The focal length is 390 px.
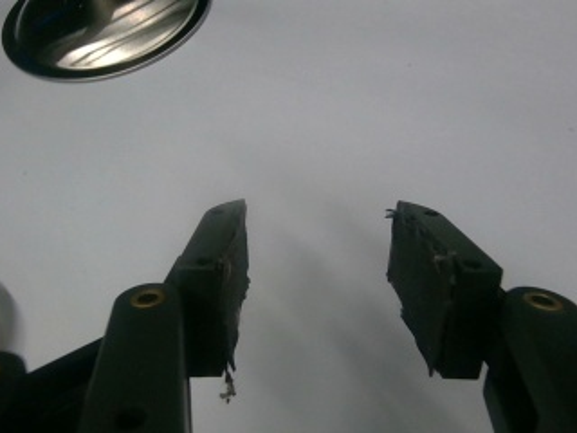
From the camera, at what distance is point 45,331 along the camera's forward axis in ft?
0.536

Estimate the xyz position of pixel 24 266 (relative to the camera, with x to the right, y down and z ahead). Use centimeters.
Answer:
(-12.3, 2.3, 17.9)

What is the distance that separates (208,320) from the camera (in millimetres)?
75

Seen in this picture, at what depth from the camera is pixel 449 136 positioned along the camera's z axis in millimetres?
200

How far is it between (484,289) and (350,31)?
0.214 metres

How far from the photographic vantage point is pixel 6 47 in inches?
10.13

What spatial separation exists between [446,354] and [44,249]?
18.1 cm

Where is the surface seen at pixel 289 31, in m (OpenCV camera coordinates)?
(0.001, -0.117, 0.247)

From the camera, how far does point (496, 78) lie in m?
0.216

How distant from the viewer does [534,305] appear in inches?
2.67

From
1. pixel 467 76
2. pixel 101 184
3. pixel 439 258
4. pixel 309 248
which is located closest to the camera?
pixel 439 258

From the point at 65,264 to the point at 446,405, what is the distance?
0.558 ft

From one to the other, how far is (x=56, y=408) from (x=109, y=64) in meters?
0.232

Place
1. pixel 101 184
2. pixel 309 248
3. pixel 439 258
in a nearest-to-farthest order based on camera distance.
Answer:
pixel 439 258, pixel 309 248, pixel 101 184

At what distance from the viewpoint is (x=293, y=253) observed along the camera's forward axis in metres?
0.174

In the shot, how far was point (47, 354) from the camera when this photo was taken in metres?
0.158

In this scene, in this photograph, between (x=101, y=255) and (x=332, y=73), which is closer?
(x=101, y=255)

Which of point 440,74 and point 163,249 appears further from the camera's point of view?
point 440,74

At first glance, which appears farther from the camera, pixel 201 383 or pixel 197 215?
pixel 197 215

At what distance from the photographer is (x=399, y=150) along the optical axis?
197 millimetres

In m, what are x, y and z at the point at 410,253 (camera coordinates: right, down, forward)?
(0.028, 0.009, 0.091)

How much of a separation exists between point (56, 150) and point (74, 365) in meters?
0.185

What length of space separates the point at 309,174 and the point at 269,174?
0.020m
